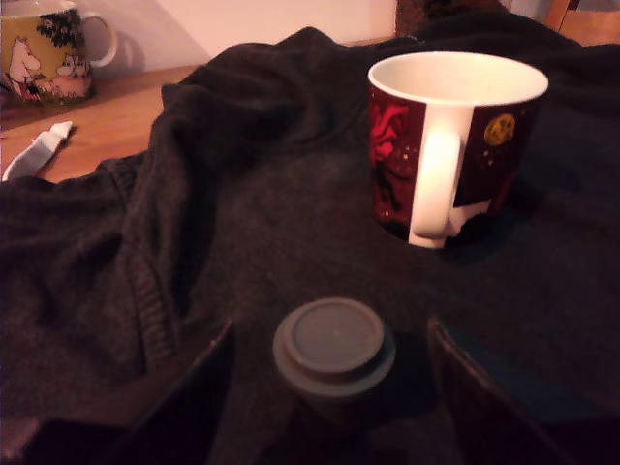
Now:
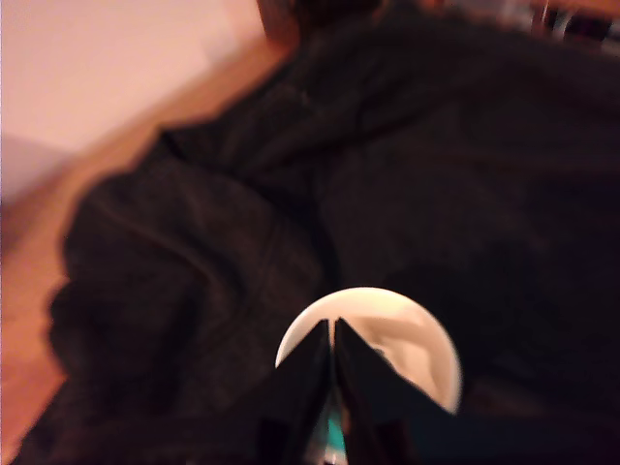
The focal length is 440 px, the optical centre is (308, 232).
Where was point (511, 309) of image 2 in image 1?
[593, 171]
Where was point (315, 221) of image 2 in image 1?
hidden
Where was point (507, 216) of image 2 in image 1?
[598, 126]
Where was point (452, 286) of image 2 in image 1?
[533, 151]
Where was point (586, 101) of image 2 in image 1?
out of view
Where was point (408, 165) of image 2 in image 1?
hidden
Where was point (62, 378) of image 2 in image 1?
[146, 143]
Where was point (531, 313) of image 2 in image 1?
[613, 176]
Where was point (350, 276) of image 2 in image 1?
hidden
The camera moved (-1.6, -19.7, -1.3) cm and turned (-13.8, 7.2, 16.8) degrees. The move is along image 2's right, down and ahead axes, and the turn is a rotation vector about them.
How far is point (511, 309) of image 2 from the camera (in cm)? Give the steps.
Same point in image 1: (593, 171)
Lens distortion: small
With the camera's turn undone = (593, 171) rotated by (13.8, -7.2, -16.8) degrees = (496, -9)
Parallax in y = -9 - 309 = -318 px
Pixels from centre = -9 - 232 = -241 px
Depth = (focal length * move down - pixels from centre * move ahead) / parallax = (440 * (-19.7) - (-241) * (-1.3)) / (-318) = (-8668 - 313.3) / (-318) = -8981.3 / (-318) = 28.2 cm
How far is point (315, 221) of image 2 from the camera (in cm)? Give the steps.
Same point in image 1: hidden, so can't triangulate
Depth by eye: about 35.1 cm
